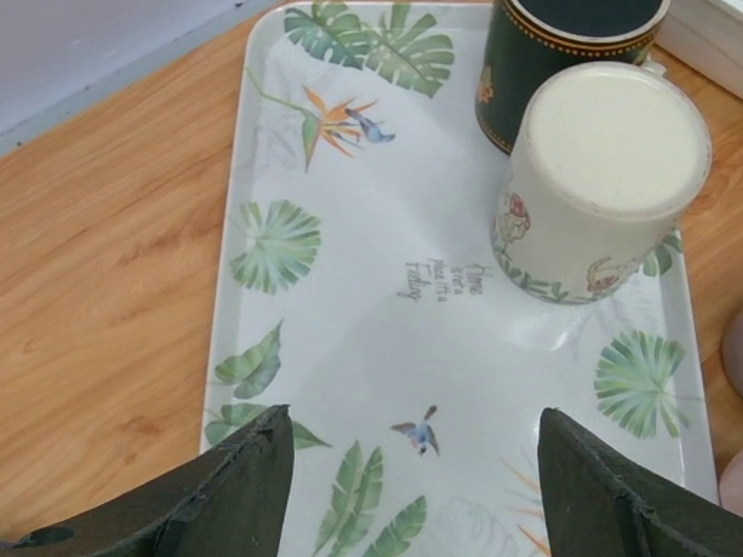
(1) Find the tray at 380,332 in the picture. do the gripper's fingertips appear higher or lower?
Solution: lower
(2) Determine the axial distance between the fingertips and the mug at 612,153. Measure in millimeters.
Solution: 202 mm
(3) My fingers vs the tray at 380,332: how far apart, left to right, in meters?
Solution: left: 0.025 m
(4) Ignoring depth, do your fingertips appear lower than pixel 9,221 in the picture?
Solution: yes
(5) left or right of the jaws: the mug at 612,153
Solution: right
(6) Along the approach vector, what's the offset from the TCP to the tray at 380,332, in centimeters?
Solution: 18.2 cm
